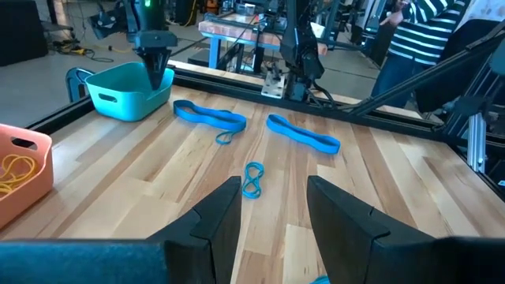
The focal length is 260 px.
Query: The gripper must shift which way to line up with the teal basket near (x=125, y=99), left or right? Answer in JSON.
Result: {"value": "left"}
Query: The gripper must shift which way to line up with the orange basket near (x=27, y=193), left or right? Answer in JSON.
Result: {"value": "left"}
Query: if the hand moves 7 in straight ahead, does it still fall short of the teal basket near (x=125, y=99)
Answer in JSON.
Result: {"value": true}
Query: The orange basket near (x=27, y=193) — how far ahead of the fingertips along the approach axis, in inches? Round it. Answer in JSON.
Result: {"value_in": 5}
